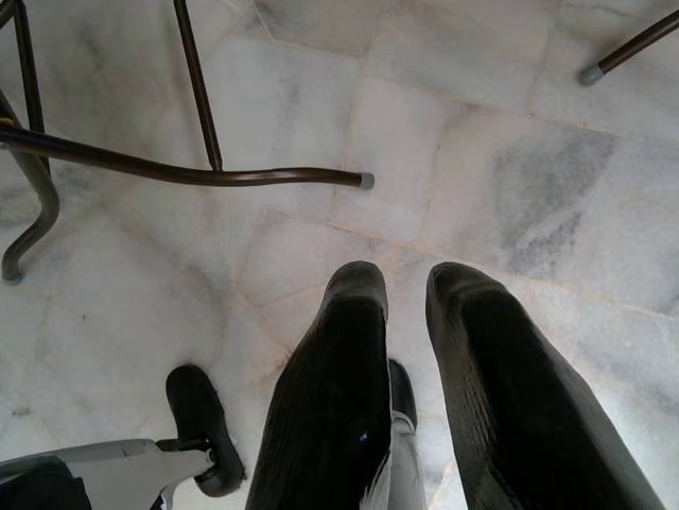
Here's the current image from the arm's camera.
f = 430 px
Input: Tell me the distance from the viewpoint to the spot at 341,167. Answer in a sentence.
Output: Measured from the camera, the spot at 341,167 is 71.4 cm away.
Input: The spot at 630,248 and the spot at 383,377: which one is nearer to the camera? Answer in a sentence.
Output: Of the spot at 383,377 and the spot at 630,248, the one nearer the lens is the spot at 383,377.
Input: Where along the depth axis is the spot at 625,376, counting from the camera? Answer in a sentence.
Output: The camera's distance to the spot at 625,376 comes out to 60.3 cm.
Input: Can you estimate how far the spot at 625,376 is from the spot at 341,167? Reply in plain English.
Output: Straight-line distance, the spot at 341,167 to the spot at 625,376: 52.4 cm.
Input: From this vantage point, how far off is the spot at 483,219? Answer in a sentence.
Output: Relative to the camera, the spot at 483,219 sits at a depth of 66.8 cm.
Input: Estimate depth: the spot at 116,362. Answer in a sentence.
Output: The spot at 116,362 appears at a camera distance of 70.6 cm.
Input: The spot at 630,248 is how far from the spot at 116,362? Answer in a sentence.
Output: As the crow flies, the spot at 116,362 to the spot at 630,248 is 83.0 cm.
